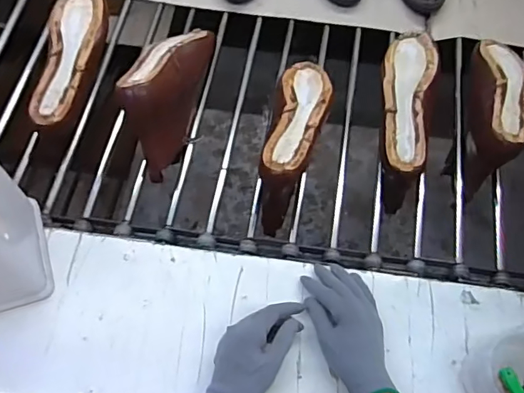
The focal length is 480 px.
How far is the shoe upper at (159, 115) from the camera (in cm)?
70.7
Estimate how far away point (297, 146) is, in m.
0.69
